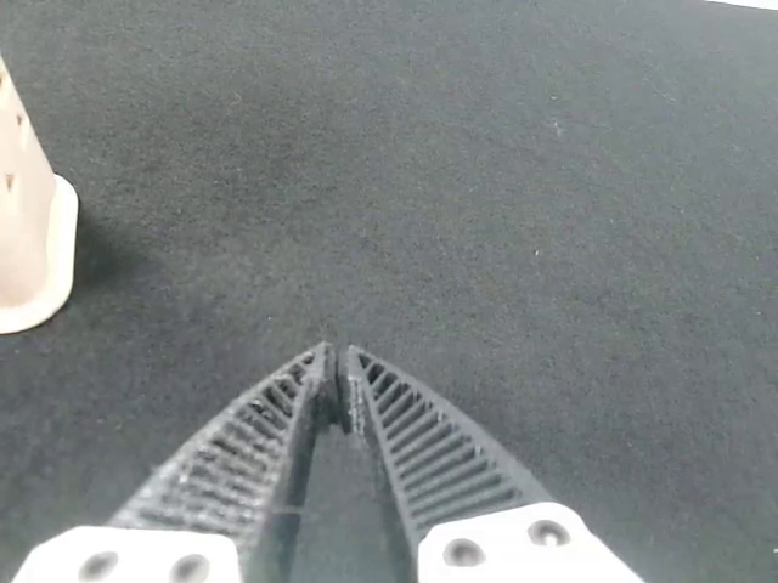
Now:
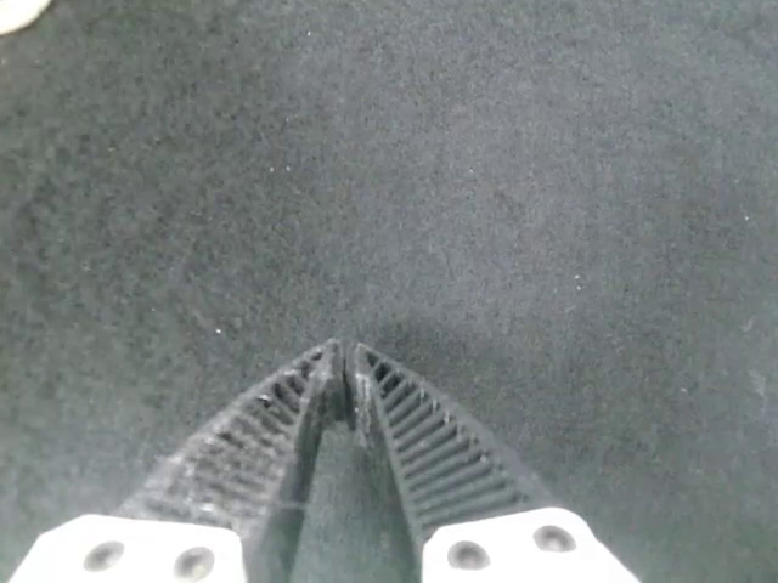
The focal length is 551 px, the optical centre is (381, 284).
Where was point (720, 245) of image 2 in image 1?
[613, 472]
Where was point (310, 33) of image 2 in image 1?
[270, 318]
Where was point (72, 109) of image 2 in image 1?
[70, 389]
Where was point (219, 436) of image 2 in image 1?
on the gripper
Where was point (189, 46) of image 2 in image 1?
[173, 333]
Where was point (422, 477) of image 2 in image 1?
moved
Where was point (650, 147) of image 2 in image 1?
[543, 392]
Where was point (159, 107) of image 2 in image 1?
[145, 383]
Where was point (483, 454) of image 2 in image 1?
moved
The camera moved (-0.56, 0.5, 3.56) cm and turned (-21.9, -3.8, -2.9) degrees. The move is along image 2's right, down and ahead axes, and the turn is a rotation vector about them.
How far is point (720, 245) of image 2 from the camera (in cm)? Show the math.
Match in image 1: (613, 472)
Lens distortion: small
With the camera's turn undone = (613, 472) rotated by (21.9, 3.8, 2.9) degrees = (638, 269)
Disparity in x = 638 - 720 = -82 px
Pixels from centre = 638 - 381 = 257 px
Depth = (focal length × move right - pixels from centre × move ahead) / disparity = (551 × (-0.56) - 257 × 3.56) / (-82) = (-308.56 - 914.92) / (-82) = -1223.48 / (-82) = 14.9 cm
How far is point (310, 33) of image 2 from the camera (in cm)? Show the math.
Match in image 1: (270, 318)
Lens distortion: small
With the camera's turn undone = (270, 318) rotated by (21.9, 3.8, 2.9) degrees = (307, 97)
Disparity in y = 97 - 33 = 64 px
Pixels from centre = 97 - 284 = -187 px
Depth = (focal length × move down - pixels from centre × move ahead) / disparity = (551 × 0.5 - (-187) × 3.56) / 64 = (275.5 - (-665.72)) / 64 = 941.22 / 64 = 14.7 cm
